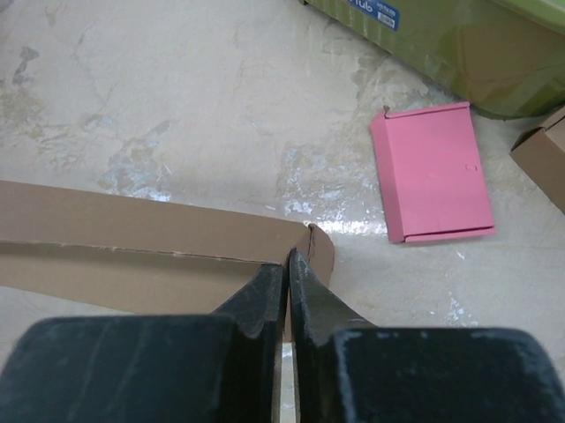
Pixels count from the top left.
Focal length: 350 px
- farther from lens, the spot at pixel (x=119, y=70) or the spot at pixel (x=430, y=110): The spot at pixel (x=119, y=70).
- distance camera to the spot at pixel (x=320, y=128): 38.2 centimeters.
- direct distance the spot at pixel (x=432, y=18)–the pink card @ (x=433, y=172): 12.9 centimeters.
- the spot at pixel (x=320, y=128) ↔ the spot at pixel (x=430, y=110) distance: 11.3 centimeters.
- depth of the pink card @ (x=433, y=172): 32.6 centimeters.
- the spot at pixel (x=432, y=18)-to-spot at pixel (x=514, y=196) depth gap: 6.6 centimeters.
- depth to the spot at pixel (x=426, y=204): 32.2 centimeters.
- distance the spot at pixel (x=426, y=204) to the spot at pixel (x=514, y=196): 9.2 centimeters.
